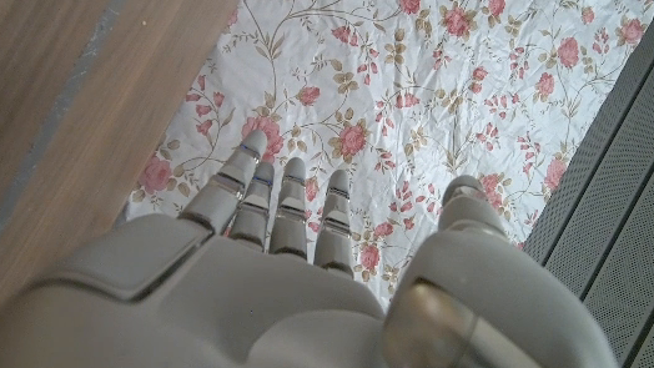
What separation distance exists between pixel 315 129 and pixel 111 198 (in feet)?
1.16

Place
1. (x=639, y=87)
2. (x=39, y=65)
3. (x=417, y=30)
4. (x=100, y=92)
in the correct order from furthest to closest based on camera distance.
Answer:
(x=639, y=87) > (x=417, y=30) > (x=100, y=92) > (x=39, y=65)

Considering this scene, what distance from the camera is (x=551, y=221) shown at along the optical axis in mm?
1306

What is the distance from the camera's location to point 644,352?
1.14m

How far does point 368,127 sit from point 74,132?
458 millimetres

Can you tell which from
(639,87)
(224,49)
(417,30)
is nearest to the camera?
(224,49)

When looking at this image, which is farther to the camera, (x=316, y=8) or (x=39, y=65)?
(x=316, y=8)

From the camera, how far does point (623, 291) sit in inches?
48.06

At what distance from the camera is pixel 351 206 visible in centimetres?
58.7

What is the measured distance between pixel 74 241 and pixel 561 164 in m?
0.99

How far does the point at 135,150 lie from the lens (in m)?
0.39

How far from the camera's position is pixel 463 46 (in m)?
0.61

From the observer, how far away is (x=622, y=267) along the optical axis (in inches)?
48.83

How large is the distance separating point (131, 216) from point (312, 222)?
327mm

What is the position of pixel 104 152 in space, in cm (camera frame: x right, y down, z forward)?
(-26.2, -3.4, 31.8)

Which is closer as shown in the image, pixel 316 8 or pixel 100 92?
pixel 100 92

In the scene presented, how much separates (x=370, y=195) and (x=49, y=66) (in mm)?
501

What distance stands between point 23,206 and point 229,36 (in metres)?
0.37

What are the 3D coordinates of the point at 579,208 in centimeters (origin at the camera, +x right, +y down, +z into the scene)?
(115.1, 10.7, 130.2)

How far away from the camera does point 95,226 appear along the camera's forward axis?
15.56 inches

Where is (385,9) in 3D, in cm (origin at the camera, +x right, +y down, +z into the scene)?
(11.4, -31.9, 56.2)

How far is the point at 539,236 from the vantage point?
1302 mm

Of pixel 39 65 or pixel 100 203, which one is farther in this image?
pixel 100 203
